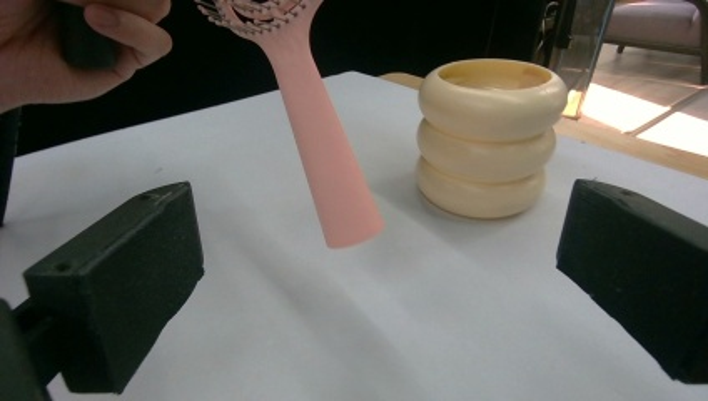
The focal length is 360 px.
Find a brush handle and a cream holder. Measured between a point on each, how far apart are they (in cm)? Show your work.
Brush handle: pixel (298, 71), depth ~ 17.4 cm
Cream holder: pixel (493, 101), depth ~ 22.8 cm
Gap in the image plane ~ 11.5 cm
Depth gap = 22.8 - 17.4 = 5.4 cm
Straight-line distance = sqrt(gap in the image plane**2 + depth gap**2) = sqrt(11.5**2 + 5.4**2) = 12.7 cm
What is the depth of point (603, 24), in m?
1.66
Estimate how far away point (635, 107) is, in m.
2.16
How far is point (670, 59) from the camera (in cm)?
290.3
